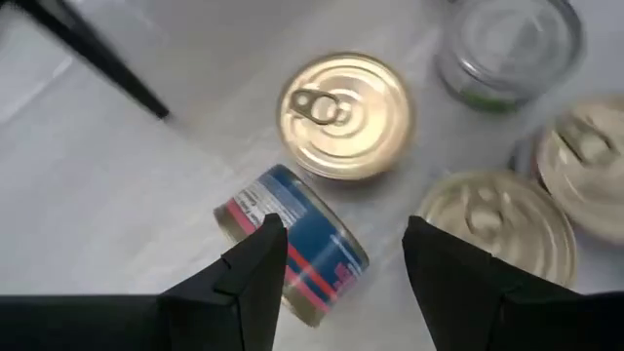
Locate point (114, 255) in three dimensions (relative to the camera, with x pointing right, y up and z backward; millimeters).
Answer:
(-154, -59, -240)

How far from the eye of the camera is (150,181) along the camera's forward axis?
252 mm

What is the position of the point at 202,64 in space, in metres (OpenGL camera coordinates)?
(-0.098, 0.099, -0.272)

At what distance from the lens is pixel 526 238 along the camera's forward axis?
0.580 ft

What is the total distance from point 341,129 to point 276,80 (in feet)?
0.303

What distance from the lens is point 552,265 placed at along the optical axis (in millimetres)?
172

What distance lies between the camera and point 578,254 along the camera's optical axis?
21.0 centimetres

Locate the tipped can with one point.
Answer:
(292, 243)

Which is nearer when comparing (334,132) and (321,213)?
(321,213)

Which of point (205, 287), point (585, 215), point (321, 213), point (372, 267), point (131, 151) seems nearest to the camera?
point (205, 287)

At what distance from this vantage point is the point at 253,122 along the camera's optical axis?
25.5 cm

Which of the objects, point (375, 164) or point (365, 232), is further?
point (365, 232)

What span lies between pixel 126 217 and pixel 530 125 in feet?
1.042

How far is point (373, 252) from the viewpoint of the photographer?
224 millimetres

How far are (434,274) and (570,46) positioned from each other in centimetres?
22.0

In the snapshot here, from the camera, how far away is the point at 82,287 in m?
0.236

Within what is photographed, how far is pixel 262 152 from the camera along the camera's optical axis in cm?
24.9

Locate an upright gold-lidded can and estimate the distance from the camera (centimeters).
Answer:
(343, 115), 20.4 centimeters

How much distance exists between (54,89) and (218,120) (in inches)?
6.31
